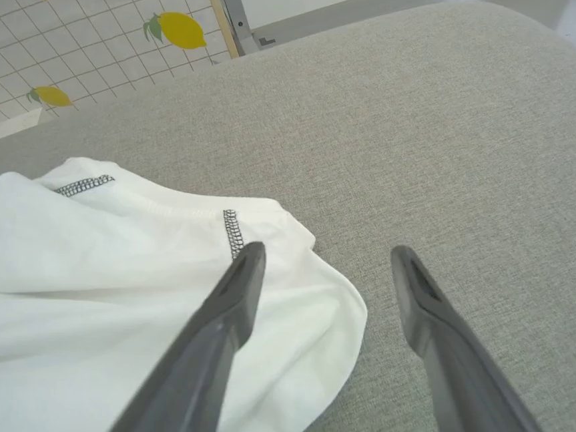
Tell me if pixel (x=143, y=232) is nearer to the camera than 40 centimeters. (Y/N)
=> Y
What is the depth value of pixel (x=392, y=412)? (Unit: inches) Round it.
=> 6 inches
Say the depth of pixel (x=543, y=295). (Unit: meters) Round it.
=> 0.16 meters
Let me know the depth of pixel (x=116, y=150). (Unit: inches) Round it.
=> 11 inches
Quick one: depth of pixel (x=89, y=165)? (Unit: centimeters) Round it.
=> 23 centimeters
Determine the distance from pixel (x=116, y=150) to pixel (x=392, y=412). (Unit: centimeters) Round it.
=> 27 centimeters
